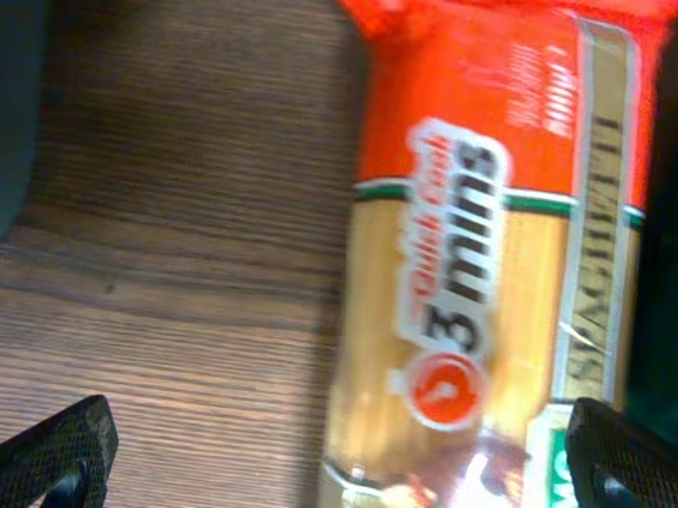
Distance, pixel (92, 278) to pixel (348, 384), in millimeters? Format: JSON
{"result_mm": 88}

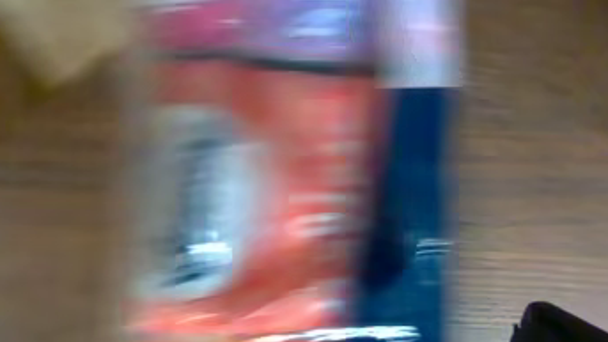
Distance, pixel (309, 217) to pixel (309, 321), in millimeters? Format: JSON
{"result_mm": 21}

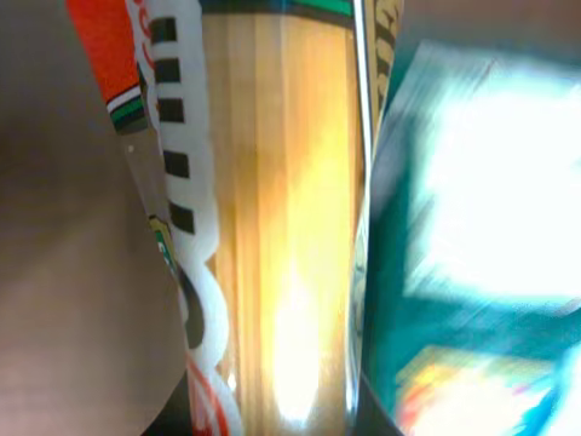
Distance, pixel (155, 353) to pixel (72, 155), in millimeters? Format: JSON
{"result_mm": 116}

